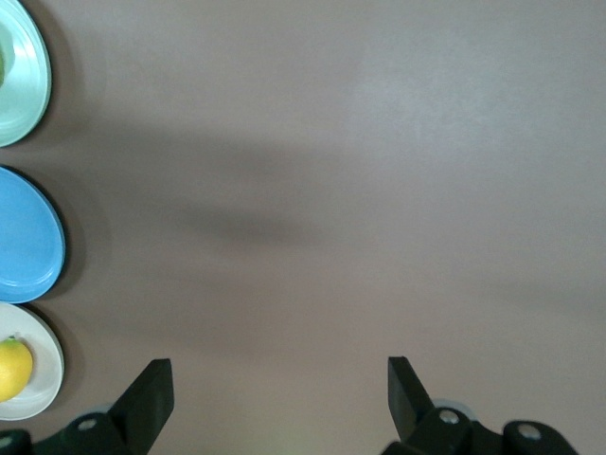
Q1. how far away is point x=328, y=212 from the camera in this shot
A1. Roughly 45.9 cm.

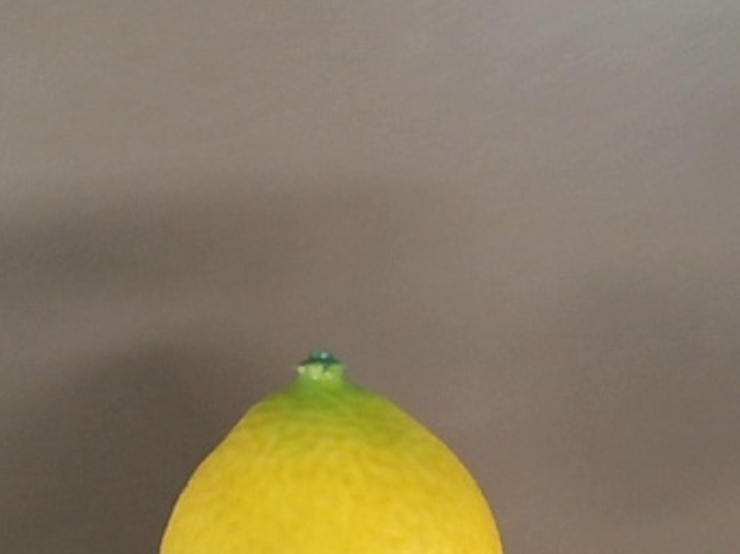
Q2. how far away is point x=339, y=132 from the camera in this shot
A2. Roughly 27.3 cm.

